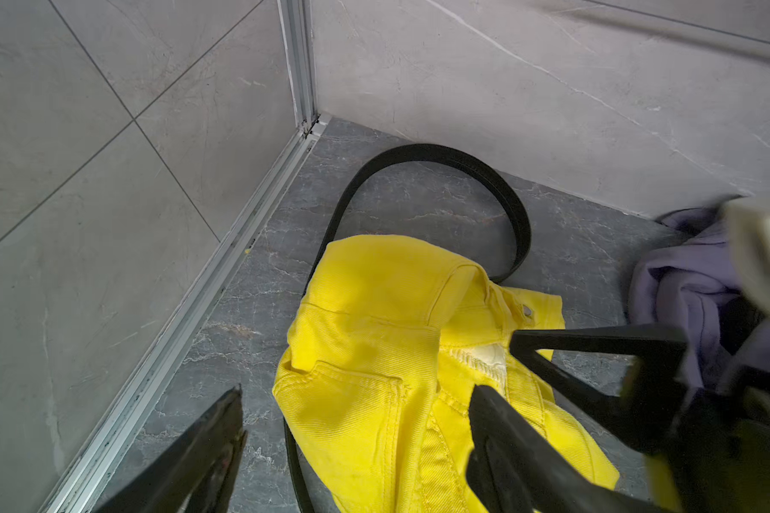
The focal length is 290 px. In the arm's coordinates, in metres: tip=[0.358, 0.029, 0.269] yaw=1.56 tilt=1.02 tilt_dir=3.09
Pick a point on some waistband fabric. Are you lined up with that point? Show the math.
Waistband fabric: at (370, 288)
Spot straight below the gripper: (348, 421)
Error right in the picture ≈ 0.020 m
Error up in the picture ≈ 0.105 m
Picture right, in the arm's axes = (cos(yaw), sin(yaw)) = (cos(1.56), sin(1.56)) = (0.011, 1.000)
Picture up, in the arm's axes = (-sin(yaw), cos(yaw)) = (-1.000, 0.011)
Move = error right × picture right + error up × picture up = 0.020 × (0.011, 1.000) + 0.105 × (-1.000, 0.011) = (-0.105, 0.021) m
Goal = tip + move = (0.358, 0.029) + (-0.105, 0.021) = (0.253, 0.050) m
Distance to move = √((-0.105)² + 0.021²) = 0.107 m
Lined up (within 0.02 m)? 0.107 ≥ 0.02, so no
